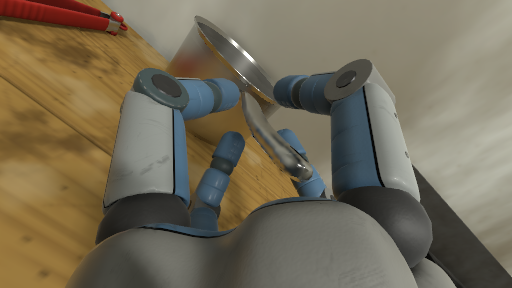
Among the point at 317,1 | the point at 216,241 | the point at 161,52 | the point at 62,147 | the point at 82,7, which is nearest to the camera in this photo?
the point at 216,241

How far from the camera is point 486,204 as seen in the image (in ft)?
1.499

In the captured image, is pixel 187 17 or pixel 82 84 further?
pixel 187 17

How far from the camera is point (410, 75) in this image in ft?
1.190

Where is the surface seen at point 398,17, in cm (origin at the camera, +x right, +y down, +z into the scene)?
(23.8, -21.2, 32.8)

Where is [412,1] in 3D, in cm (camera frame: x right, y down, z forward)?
(25.3, -23.0, 31.7)

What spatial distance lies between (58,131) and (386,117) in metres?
0.220

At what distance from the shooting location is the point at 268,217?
0.035m

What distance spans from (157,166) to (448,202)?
2.133 ft

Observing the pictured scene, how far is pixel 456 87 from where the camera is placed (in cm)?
36.2

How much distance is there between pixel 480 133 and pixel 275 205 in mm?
568

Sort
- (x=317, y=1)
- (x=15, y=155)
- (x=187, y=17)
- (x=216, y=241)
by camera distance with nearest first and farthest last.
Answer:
(x=216, y=241) → (x=15, y=155) → (x=317, y=1) → (x=187, y=17)

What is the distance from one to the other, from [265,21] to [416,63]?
0.926 feet

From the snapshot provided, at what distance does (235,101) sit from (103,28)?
0.909 feet

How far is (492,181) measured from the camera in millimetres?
431

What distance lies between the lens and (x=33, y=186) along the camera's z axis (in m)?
0.125

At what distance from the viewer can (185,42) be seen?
0.840 ft

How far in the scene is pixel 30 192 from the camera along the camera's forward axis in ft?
0.402

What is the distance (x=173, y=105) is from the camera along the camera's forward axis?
0.078 meters

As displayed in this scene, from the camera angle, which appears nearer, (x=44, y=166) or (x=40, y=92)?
(x=44, y=166)

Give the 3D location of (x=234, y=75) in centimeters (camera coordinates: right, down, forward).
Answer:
(-2.5, -8.1, 23.1)

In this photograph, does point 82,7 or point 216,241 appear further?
point 82,7

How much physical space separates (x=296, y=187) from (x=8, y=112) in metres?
0.216
